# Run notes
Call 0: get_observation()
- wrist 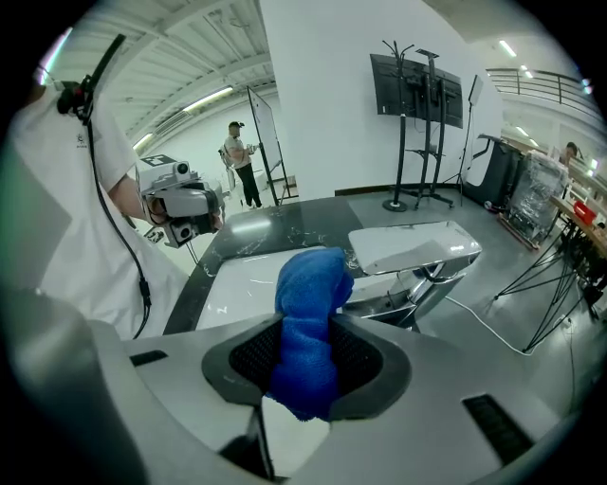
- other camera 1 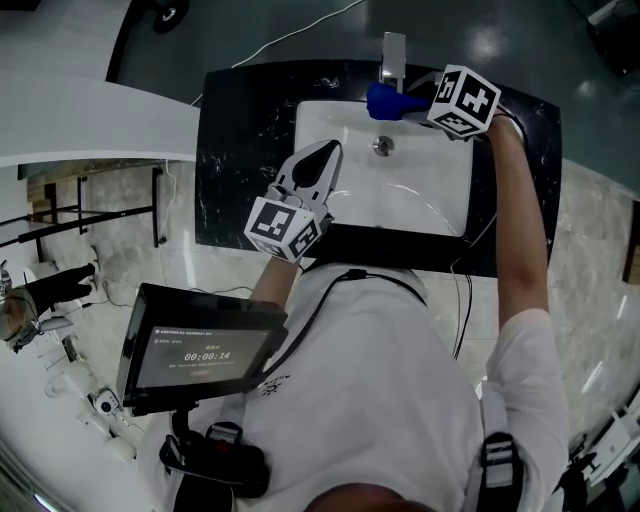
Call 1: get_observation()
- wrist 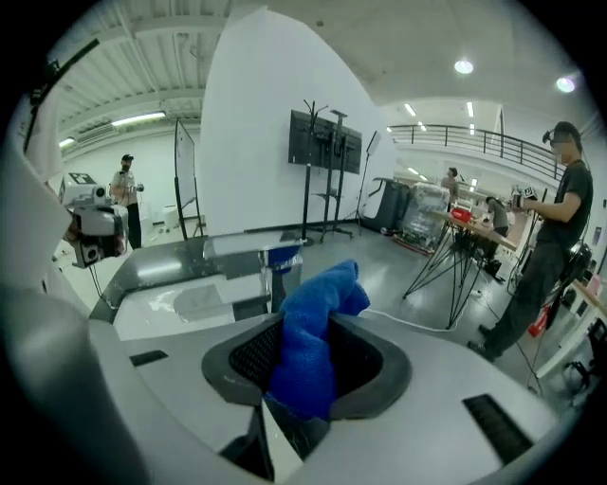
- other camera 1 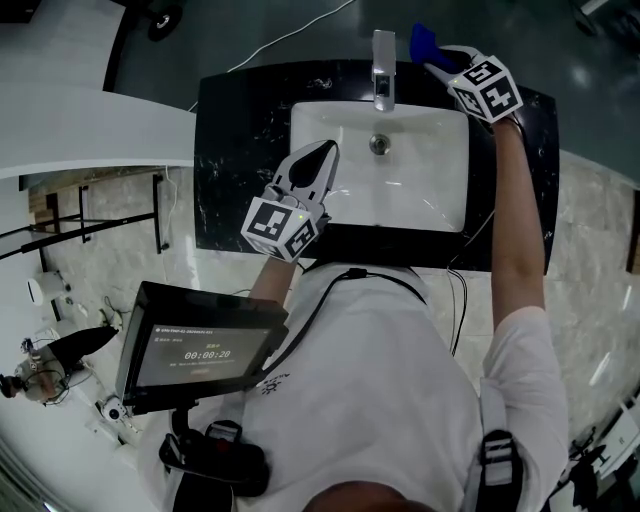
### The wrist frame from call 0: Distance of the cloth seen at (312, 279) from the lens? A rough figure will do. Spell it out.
ten centimetres

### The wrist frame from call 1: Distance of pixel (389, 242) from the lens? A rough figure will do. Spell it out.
two hundred twenty-five centimetres

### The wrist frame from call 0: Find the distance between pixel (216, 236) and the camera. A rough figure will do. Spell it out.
forty-seven centimetres

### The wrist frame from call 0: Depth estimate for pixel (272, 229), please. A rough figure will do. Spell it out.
forty-four centimetres

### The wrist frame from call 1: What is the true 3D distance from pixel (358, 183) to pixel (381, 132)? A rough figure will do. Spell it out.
one hundred thirty-nine centimetres

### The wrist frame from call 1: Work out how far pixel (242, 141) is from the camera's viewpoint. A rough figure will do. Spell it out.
one hundred thirty-eight centimetres

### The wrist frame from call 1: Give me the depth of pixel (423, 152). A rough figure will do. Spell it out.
three hundred sixty-eight centimetres

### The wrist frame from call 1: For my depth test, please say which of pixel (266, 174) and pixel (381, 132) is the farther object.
pixel (381, 132)

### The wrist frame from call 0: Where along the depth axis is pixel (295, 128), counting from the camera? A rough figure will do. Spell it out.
sixty-five centimetres

